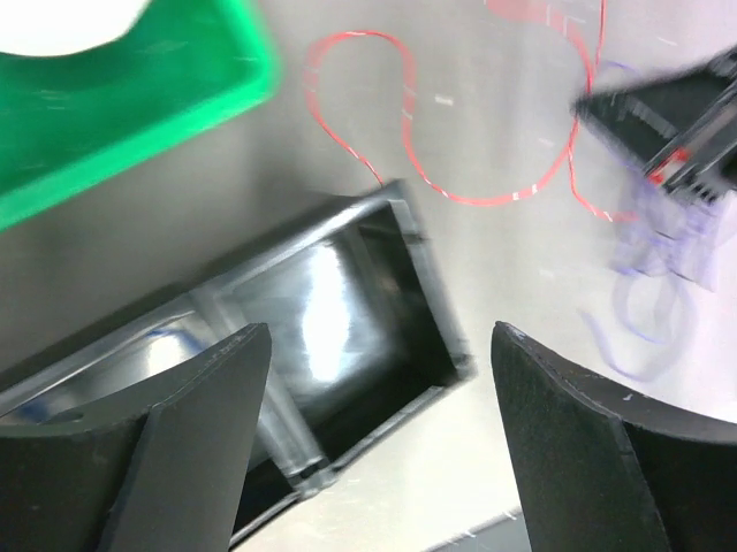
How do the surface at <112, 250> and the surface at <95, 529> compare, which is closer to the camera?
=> The surface at <95, 529> is closest.
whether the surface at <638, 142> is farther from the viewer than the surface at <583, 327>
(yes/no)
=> no
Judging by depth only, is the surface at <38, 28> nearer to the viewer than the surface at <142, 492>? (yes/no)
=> no
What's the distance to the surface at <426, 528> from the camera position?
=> Somewhere near 0.416 m.
